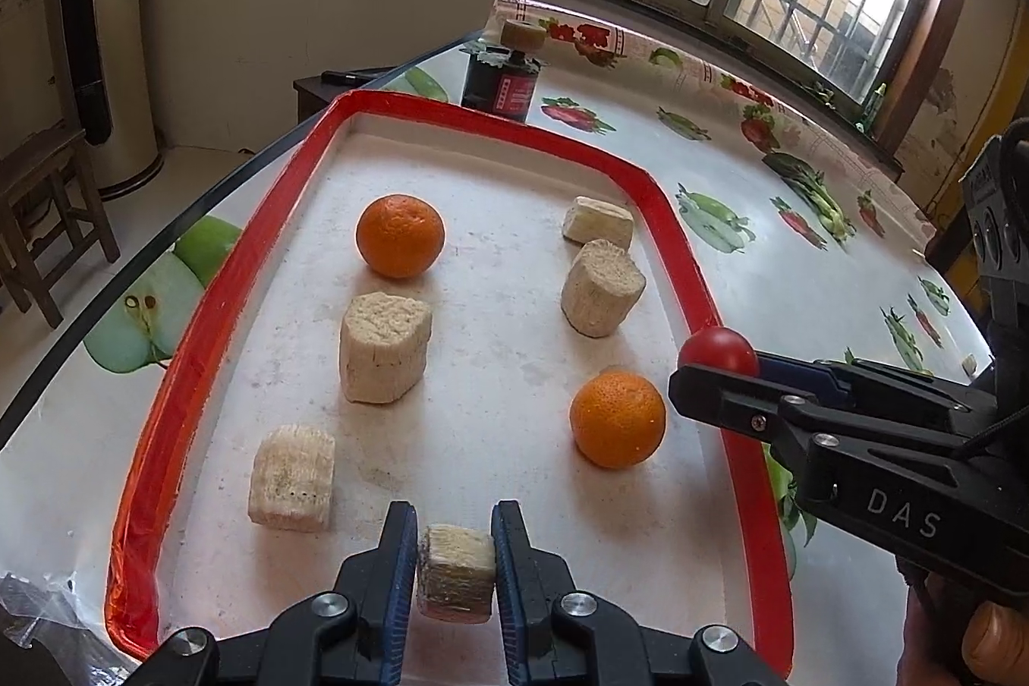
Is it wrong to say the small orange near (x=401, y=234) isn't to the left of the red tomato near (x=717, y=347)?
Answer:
yes
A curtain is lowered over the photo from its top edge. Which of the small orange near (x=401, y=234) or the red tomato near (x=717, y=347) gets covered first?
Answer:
the small orange
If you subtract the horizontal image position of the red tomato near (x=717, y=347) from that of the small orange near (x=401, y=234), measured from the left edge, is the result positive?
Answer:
no
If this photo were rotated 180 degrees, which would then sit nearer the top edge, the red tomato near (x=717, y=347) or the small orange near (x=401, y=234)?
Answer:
the red tomato
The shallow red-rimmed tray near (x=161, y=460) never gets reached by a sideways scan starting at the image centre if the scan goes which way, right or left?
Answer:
right
